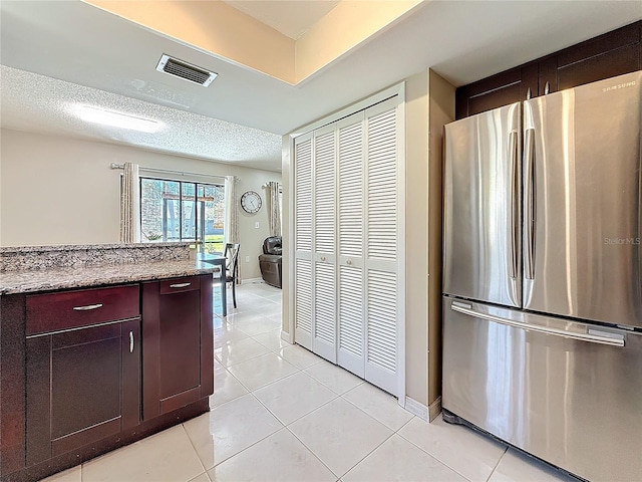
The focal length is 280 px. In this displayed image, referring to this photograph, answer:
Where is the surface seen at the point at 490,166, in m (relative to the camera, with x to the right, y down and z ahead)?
(0.92, -0.41, 1.55)

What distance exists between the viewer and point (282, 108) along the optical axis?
91.8 inches

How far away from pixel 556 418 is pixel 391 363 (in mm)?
912

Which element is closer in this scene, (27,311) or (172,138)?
(27,311)

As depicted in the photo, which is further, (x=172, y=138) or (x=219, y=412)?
(x=172, y=138)

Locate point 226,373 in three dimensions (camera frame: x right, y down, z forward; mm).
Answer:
(-807, 1123, 2414)

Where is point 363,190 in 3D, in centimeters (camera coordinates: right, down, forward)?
(33, -39, 217)

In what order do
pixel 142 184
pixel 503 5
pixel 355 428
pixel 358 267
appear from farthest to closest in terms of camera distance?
pixel 142 184, pixel 358 267, pixel 355 428, pixel 503 5

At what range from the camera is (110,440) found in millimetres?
1561

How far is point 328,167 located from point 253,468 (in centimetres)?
213

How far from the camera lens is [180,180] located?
17.7 ft

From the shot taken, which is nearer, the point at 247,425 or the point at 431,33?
the point at 431,33

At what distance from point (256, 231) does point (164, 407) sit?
4912 mm

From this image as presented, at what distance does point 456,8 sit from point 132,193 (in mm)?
5020

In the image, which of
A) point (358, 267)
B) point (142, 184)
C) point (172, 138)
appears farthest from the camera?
point (142, 184)

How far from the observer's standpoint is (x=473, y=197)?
1620mm

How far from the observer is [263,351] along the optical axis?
9.23ft

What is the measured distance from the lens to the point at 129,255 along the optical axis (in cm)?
210

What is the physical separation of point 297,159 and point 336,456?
240 centimetres

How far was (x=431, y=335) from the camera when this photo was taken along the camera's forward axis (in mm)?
1823

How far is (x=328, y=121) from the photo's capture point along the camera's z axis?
245cm

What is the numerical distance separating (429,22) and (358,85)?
669mm

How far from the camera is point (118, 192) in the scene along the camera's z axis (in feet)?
15.2
